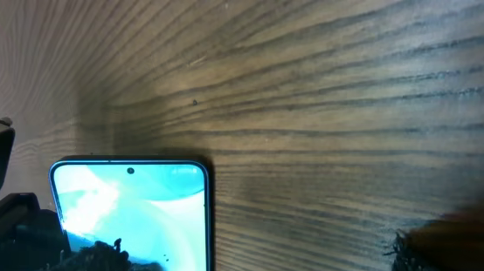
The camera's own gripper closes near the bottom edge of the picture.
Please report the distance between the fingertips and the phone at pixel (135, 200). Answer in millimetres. approx. 78 millimeters
